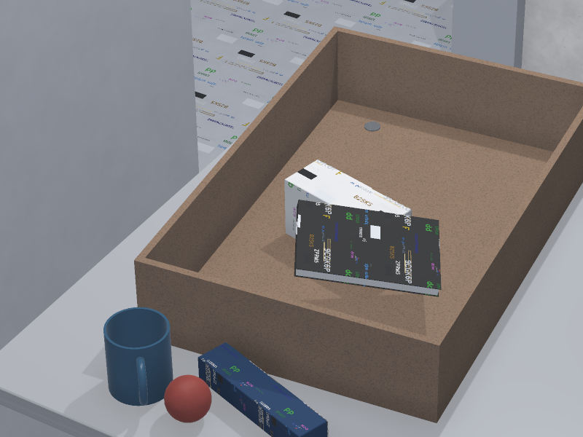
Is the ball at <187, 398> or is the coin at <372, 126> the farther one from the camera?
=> the coin
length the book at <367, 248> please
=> 0.18m
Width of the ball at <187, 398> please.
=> 0.06m
